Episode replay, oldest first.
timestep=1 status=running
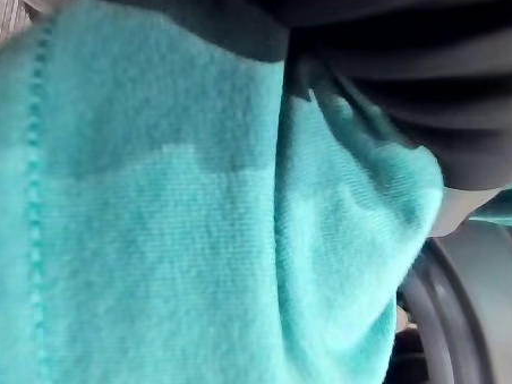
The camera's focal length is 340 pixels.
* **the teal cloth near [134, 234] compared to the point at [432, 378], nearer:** the teal cloth near [134, 234]
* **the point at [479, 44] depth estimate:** 5.0 centimetres
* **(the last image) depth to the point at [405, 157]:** 7.0 centimetres
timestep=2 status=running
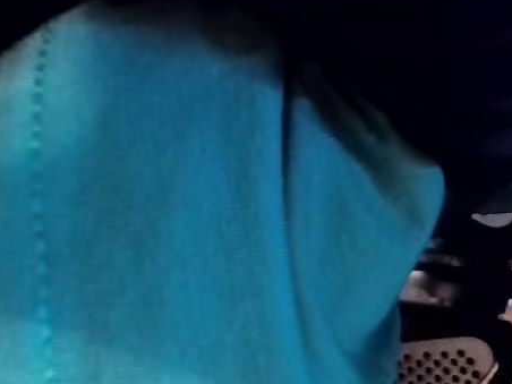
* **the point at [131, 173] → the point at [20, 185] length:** 1.8 centimetres
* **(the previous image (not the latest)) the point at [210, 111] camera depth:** 5.6 centimetres
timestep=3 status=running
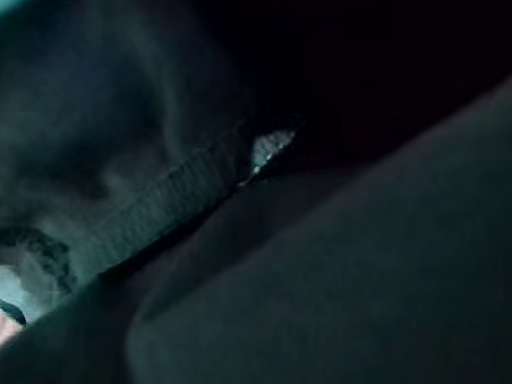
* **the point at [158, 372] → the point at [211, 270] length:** 1.7 centimetres
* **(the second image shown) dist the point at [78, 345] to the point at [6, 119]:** 3.8 centimetres
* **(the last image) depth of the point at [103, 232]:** 8.8 centimetres
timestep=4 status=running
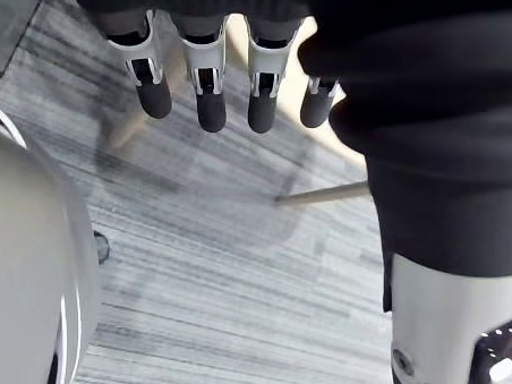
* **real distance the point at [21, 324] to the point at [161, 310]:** 47.7 centimetres
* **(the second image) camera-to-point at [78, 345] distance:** 6.1 centimetres
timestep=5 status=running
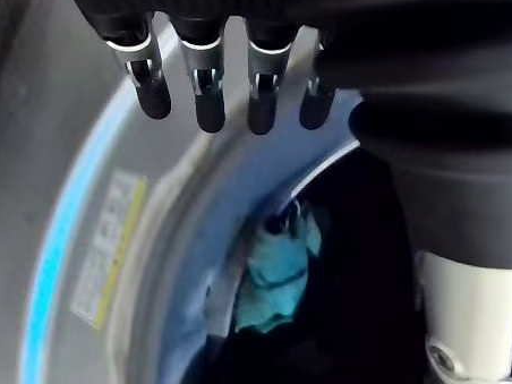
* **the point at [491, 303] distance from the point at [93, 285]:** 22.2 centimetres
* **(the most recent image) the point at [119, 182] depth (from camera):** 23.3 centimetres
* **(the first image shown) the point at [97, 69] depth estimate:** 5.3 centimetres
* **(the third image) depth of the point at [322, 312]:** 4.8 centimetres
